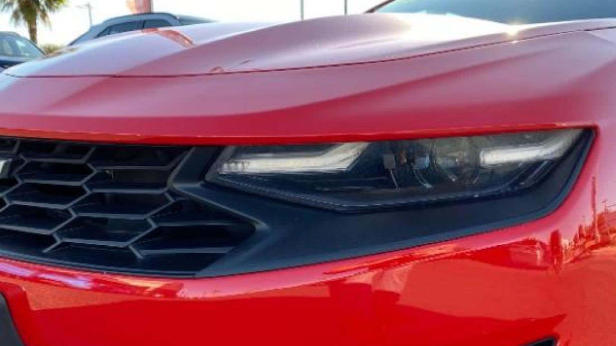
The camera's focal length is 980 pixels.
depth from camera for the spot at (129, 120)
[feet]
5 ft.

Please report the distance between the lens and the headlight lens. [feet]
5 ft.

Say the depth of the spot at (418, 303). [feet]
4 ft.

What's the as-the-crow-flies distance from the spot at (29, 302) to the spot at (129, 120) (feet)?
1 ft.

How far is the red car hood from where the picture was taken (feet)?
6 ft.

